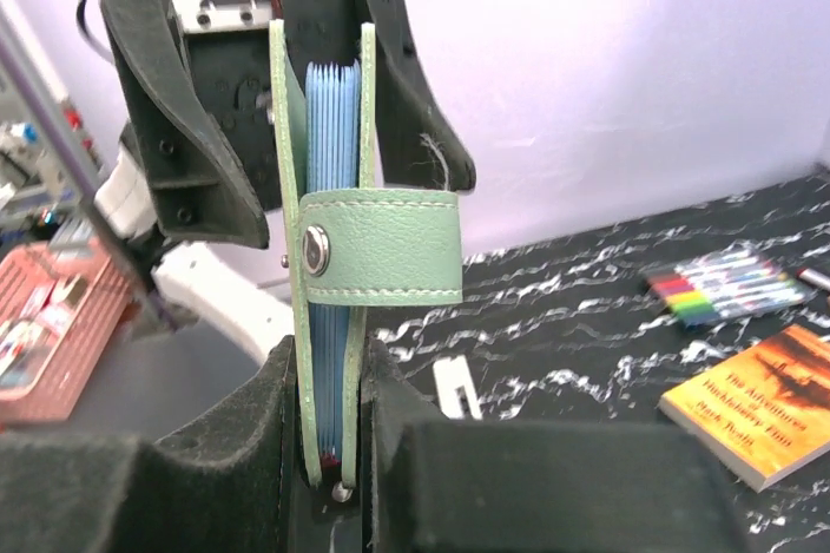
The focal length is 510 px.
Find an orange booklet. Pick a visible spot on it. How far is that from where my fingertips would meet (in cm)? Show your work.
Where the fingertips would meet: pixel (334, 348), depth: about 14.9 cm
Orange booklet: pixel (768, 407), depth: about 46.9 cm
Forward = object depth - fingertip depth = 46.9 - 14.9 = 32.0 cm
Right of the fingertips: about 38.5 cm
Down from the fingertips: about 9.3 cm
Total distance = sqrt(forward^2 + right^2 + down^2) = sqrt(32.0^2 + 38.5^2 + 9.3^2) = 50.9 cm
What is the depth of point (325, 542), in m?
0.475
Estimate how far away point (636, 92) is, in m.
0.683
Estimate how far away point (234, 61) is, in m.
0.239
